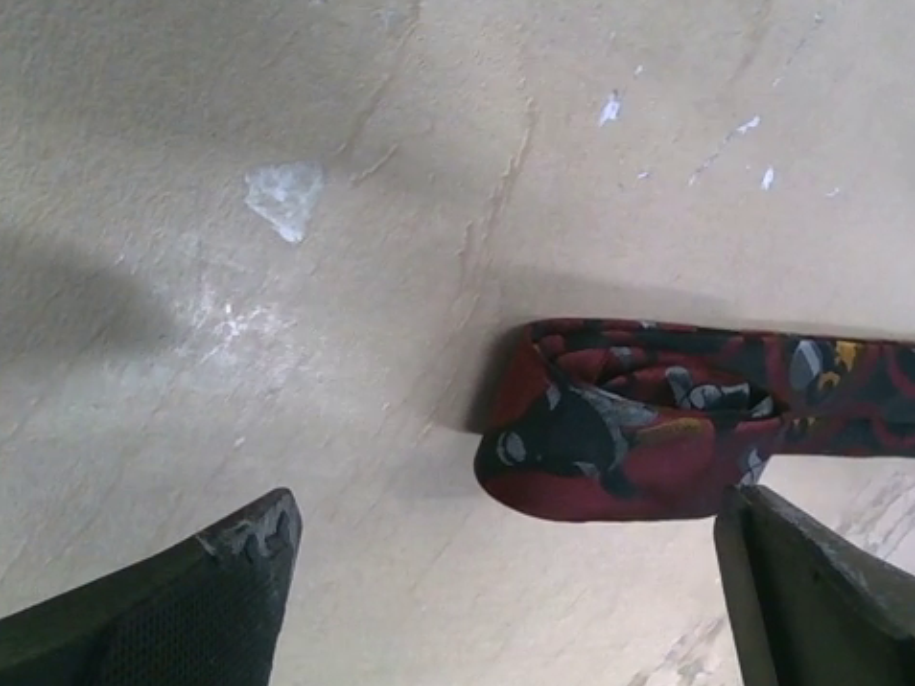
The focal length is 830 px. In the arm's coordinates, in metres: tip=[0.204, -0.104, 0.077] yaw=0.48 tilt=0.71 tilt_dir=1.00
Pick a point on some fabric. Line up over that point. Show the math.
Fabric: pixel (647, 412)
Spot straight below the gripper: (359, 358)
Offset right in the image ≈ 0.055 m
Offset up in the image ≈ -0.014 m
Image right, in the arm's axes = (cos(yaw), sin(yaw)) = (cos(0.48), sin(0.48)) = (0.887, 0.462)
Image up, in the arm's axes = (-sin(yaw), cos(yaw)) = (-0.462, 0.887)
Move = offset right × image right + offset up × image up = 0.055 × (0.887, 0.462) + (-0.014) × (-0.462, 0.887) = (0.055, 0.013) m
New position = tip + move = (0.204, -0.104) + (0.055, 0.013) = (0.259, -0.091) m
Distance to move = √(0.055² + 0.013²) = 0.057 m
Lined up before moving (within 0.02 m)? 0.057 ≥ 0.02, so no
